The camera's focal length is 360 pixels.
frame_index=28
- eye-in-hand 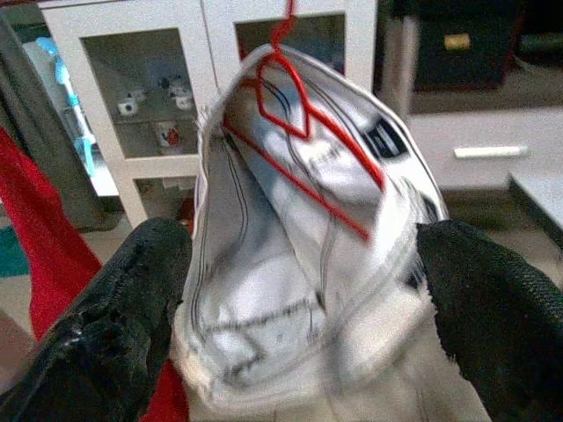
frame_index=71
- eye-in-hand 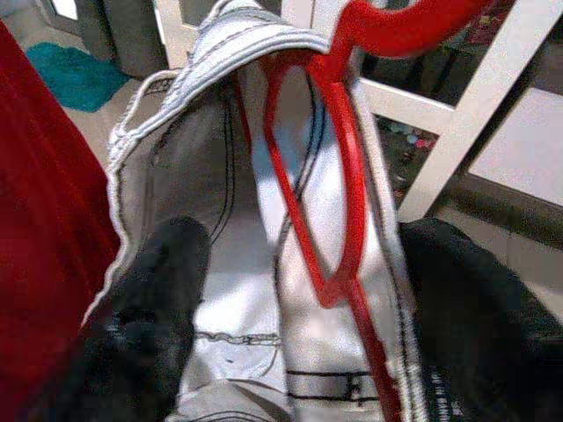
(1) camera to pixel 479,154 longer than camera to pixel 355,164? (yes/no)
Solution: Yes
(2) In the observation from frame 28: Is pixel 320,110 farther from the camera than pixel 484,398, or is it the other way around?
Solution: Pixel 320,110
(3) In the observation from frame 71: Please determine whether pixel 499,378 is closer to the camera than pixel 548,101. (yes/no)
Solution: Yes
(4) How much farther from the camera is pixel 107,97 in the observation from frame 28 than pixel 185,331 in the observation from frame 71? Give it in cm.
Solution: 81 centimeters
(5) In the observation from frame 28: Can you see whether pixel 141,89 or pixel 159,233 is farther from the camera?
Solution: Pixel 141,89
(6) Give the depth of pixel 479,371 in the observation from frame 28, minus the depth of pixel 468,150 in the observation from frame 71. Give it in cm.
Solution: -66 centimeters
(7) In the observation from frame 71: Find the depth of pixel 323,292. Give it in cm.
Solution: 10 centimeters
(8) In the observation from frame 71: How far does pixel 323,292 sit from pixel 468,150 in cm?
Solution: 74 centimeters
